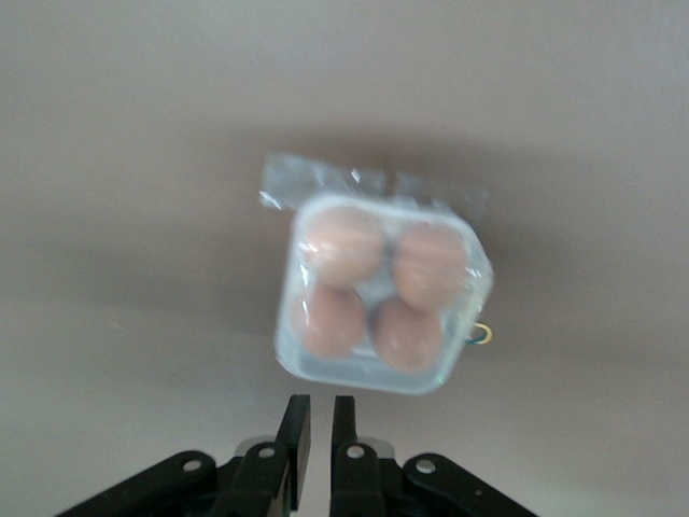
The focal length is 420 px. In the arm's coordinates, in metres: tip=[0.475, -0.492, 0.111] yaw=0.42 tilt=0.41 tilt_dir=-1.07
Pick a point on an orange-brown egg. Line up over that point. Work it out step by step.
Orange-brown egg: pixel (328, 318)
Spot straight below the gripper: (323, 323)
Gap right in the picture ≈ 0.003 m
Gap up in the picture ≈ 0.001 m
Picture right, in the arm's axes = (cos(yaw), sin(yaw)) = (cos(0.42), sin(0.42)) = (0.913, 0.408)
Picture up, in the arm's axes = (-sin(yaw), cos(yaw)) = (-0.408, 0.913)
Move = gap right × picture right + gap up × picture up = 0.003 × (0.913, 0.408) + 0.001 × (-0.408, 0.913) = (0.002, 0.002) m
Target = tip + move = (0.475, -0.492) + (0.002, 0.002) = (0.477, -0.490) m
Distance to move = √(0.002² + 0.002²) = 0.003 m
Lined up to begin with (within 0.02 m)? 0.003 < 0.02, so yes
